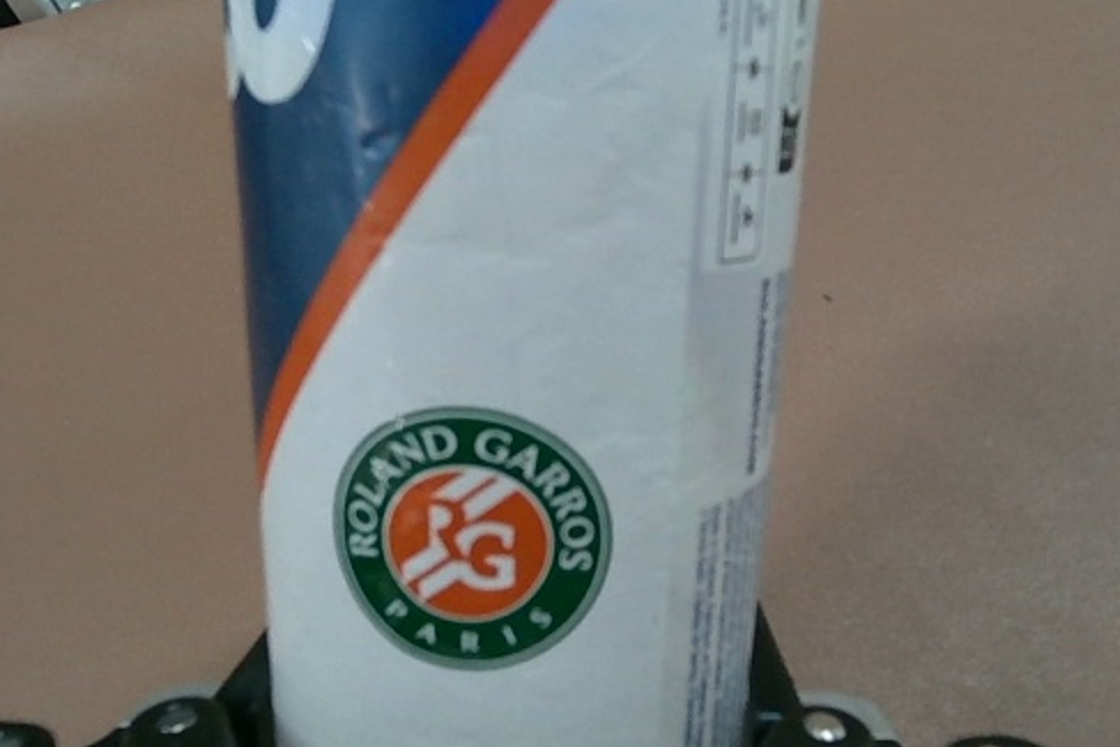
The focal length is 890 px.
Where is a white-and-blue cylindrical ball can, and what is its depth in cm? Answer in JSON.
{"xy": [509, 375], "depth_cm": 8.9}
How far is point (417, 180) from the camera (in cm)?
8.4
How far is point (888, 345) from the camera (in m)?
0.276
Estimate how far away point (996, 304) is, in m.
0.281
